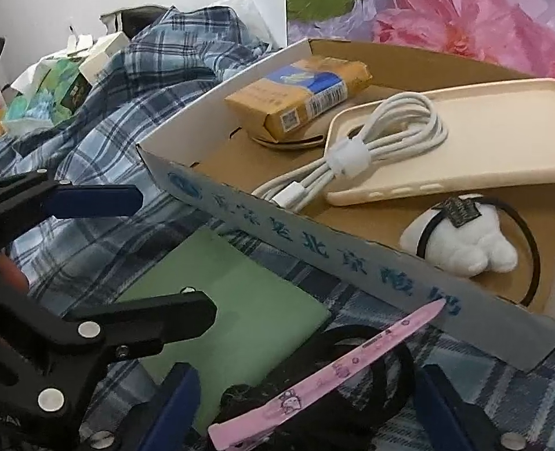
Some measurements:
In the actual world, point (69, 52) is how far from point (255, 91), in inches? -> 19
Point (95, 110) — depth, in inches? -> 14
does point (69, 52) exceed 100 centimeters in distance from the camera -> No
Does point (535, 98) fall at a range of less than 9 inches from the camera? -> Yes
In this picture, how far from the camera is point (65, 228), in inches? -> 9
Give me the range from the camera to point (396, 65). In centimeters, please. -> 25
